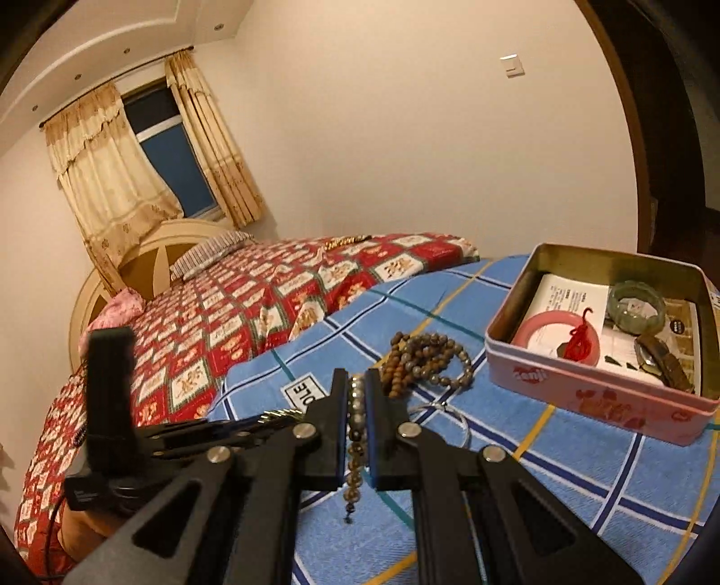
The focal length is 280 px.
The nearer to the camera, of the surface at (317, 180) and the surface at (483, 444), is the surface at (483, 444).
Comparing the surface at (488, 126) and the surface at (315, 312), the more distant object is the surface at (488, 126).
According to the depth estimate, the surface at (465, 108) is 91.8 centimetres from the camera.
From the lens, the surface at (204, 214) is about 184.3 centimetres away.
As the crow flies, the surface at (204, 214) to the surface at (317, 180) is 93.2 centimetres.
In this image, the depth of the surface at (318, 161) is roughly 185.8 centimetres.
